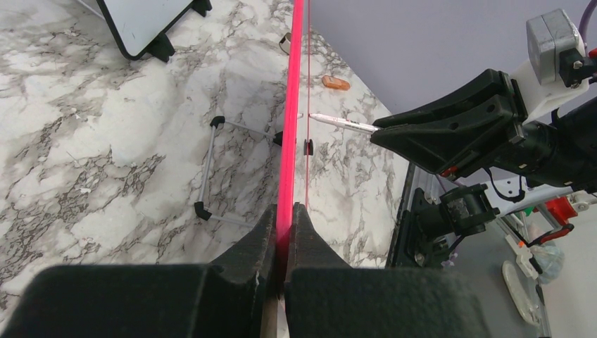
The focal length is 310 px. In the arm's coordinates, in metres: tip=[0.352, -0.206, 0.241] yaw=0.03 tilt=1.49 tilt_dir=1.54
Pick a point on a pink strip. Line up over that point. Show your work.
Pink strip: pixel (284, 193)
Going straight down, the gripper lands at: (164, 296)
Error right in the image ~ -0.016 m (measured parallel to the ground, though from here the point appears right of the landing spot)
Error up in the image ~ -0.009 m (measured parallel to the ground, though from here the point appears above the landing spot)
Image right, in the arm's axes = (cos(yaw), sin(yaw)) = (cos(0.03), sin(0.03)) = (1.000, 0.030)
Image up, in the arm's axes = (-sin(yaw), cos(yaw)) = (-0.030, 1.000)
Move = error right * image right + error up * image up = -0.016 * (1.000, 0.030) + (-0.009) * (-0.030, 1.000) = (-0.016, -0.009) m
Target = tip + move = (0.352, -0.206) + (-0.016, -0.009) = (0.336, -0.215) m
Length of the move = sqrt((-0.016)**2 + (-0.009)**2) = 0.018 m
Already lined up (within 0.02 m)? 0.018 < 0.02, so yes
